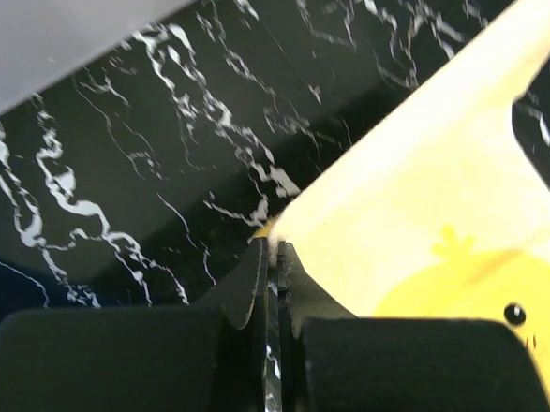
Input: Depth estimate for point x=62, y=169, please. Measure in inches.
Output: 11.8 inches.
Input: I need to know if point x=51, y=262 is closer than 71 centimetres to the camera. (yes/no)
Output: Yes.
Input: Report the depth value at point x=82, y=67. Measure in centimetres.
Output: 30.9 centimetres.
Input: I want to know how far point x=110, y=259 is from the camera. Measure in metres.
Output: 0.295 metres.
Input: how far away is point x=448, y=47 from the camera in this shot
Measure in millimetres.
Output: 331 millimetres.
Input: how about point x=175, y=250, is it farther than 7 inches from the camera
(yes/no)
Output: Yes.
